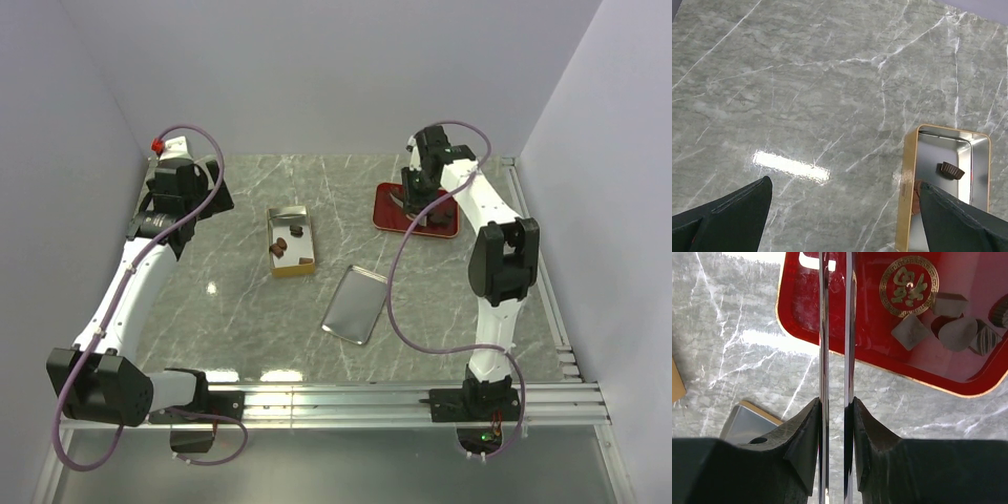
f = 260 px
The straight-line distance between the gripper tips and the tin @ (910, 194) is 0.230 metres.
